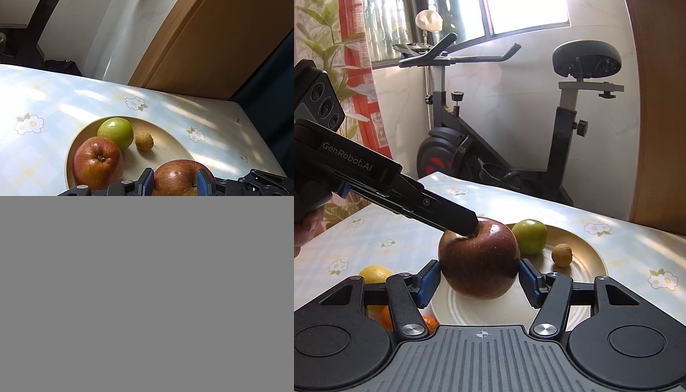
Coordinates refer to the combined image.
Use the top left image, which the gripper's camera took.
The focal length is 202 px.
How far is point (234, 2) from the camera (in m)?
0.340
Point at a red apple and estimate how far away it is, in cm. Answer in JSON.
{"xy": [98, 161], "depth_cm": 18.7}
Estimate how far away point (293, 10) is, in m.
0.397
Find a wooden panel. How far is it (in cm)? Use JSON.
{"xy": [218, 32], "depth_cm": 39.7}
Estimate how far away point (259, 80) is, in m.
0.593
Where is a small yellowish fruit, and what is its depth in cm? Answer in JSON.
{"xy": [145, 141], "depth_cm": 28.8}
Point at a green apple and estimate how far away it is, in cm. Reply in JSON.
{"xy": [115, 132], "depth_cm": 24.3}
